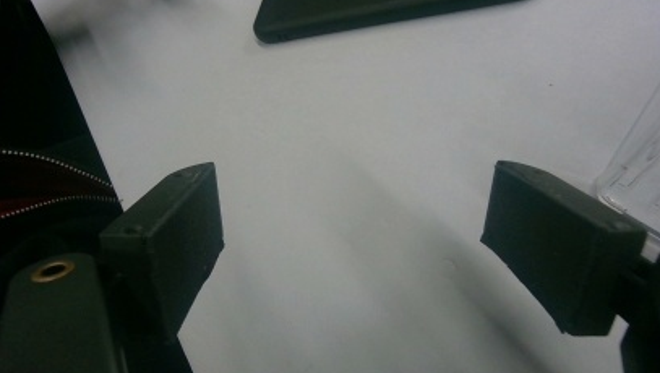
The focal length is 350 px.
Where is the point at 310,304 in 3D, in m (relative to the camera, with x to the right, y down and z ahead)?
(-0.007, 0.045, 0.135)

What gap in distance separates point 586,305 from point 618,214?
19 millimetres

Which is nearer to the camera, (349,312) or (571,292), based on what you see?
(571,292)

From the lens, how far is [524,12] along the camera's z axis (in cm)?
17.0

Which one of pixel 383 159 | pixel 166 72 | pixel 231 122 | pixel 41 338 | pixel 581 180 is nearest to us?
pixel 41 338

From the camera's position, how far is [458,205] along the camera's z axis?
135mm

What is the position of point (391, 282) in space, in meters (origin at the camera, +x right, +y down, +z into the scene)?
(0.023, 0.035, 0.129)

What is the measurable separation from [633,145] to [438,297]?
0.287ft

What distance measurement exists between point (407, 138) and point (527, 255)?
83 mm

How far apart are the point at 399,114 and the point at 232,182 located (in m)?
0.089

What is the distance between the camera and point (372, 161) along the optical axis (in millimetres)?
157

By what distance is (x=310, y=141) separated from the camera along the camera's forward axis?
0.573ft

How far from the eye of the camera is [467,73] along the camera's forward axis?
16.3 centimetres

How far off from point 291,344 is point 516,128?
122 mm

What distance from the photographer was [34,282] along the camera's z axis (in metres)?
0.061

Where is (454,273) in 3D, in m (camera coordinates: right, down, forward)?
(0.044, 0.031, 0.123)

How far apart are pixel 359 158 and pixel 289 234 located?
0.046m

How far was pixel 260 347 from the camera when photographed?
0.134 meters

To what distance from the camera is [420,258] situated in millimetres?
130

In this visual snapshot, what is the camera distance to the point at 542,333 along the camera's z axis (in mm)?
107

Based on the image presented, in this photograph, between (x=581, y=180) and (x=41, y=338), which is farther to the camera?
(x=581, y=180)

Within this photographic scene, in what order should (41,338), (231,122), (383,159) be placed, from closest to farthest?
(41,338) < (383,159) < (231,122)

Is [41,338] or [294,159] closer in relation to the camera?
[41,338]
